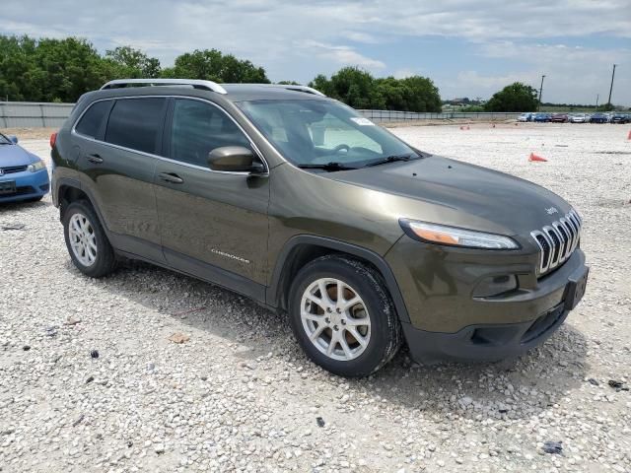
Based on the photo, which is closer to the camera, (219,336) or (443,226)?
(443,226)

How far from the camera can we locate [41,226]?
24.9 ft

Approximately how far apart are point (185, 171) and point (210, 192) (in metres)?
0.33

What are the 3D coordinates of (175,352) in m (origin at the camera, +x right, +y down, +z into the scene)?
(-1.01, 0.83, 3.91)

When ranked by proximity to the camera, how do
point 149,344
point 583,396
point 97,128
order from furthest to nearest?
1. point 97,128
2. point 149,344
3. point 583,396

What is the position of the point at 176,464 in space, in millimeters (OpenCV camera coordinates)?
(-705, 1162, 2762)

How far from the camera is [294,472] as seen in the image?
106 inches

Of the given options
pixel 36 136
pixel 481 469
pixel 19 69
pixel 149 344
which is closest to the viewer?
pixel 481 469

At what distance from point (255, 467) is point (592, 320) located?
10.2 feet

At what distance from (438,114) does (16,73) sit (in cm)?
5375

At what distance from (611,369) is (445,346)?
143 centimetres

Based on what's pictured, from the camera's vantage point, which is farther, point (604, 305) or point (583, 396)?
point (604, 305)

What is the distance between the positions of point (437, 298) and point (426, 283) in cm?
10

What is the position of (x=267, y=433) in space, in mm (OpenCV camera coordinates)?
(-265, 1090, 3004)

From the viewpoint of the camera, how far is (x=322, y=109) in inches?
175

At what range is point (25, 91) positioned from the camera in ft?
181

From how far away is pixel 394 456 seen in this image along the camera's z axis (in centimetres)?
282

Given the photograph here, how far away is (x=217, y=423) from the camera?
3.09 meters

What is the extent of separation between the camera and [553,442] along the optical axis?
291 centimetres

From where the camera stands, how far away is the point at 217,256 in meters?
4.01

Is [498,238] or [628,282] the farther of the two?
[628,282]

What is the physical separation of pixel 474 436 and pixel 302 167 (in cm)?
194

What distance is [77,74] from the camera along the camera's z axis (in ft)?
188
